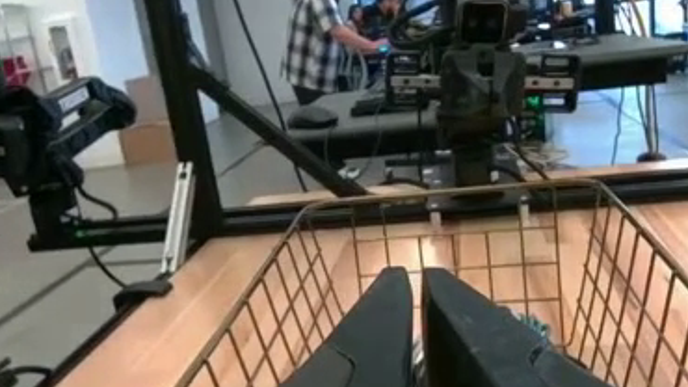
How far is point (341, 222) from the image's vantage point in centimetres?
79.9

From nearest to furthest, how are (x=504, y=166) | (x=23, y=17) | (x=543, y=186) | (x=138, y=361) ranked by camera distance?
(x=138, y=361) → (x=543, y=186) → (x=504, y=166) → (x=23, y=17)

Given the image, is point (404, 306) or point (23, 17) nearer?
point (404, 306)

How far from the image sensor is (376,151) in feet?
3.688

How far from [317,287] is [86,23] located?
558.4cm

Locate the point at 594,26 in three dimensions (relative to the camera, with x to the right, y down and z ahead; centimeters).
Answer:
(61.3, -40.7, 144.9)

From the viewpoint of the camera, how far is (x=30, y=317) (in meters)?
2.777

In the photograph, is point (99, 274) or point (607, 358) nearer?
point (607, 358)

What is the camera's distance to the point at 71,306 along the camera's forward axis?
2.851m

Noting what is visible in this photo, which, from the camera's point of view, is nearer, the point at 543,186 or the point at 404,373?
the point at 404,373

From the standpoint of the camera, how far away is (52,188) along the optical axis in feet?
2.844

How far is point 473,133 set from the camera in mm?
737

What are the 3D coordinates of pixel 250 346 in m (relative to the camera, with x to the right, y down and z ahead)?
(-0.081, 0.133, 0.529)

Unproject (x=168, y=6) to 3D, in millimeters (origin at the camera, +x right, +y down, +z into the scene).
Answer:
(-216, -230, 746)

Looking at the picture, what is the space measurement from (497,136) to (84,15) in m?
5.543

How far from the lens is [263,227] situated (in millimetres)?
821

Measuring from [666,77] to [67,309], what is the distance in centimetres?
265.7

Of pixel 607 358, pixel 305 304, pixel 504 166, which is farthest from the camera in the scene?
pixel 504 166

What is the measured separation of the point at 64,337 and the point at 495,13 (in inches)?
97.52

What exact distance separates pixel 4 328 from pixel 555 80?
9.244ft

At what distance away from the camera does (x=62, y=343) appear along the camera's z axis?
8.132 feet

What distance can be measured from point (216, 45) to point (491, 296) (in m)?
5.845

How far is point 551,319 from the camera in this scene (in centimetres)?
50.0
